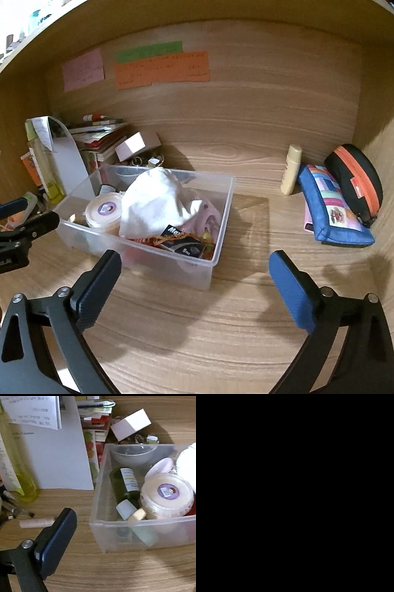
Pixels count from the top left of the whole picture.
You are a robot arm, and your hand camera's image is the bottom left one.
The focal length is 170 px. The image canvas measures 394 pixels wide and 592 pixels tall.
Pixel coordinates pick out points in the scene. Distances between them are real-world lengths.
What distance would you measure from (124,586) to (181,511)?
11.8 cm

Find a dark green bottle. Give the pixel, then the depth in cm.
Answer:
(125,486), 24.0 cm

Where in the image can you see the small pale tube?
(38, 522)

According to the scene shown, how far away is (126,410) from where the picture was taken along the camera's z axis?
0.32m

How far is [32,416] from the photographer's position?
7.59 inches

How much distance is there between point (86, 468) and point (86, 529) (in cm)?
10.3

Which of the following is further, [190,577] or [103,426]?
[103,426]

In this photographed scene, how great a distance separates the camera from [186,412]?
0.997 feet

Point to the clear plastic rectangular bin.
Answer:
(111, 533)

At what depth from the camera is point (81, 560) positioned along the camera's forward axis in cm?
21.8

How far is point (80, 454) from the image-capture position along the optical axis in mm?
263

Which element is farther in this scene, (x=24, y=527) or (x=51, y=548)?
(x=24, y=527)

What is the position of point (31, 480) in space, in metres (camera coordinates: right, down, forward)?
(-0.137, -0.021, 0.317)

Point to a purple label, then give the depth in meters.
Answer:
[166, 496], 0.186 meters

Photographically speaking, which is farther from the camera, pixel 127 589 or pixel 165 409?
pixel 165 409

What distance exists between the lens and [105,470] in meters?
0.24

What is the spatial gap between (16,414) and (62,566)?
0.22 metres

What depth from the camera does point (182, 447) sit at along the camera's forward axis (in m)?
0.25

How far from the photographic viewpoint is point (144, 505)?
0.19 meters

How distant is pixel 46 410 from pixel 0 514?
225 mm

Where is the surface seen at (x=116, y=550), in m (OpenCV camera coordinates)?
(0.023, 0.080, 0.221)
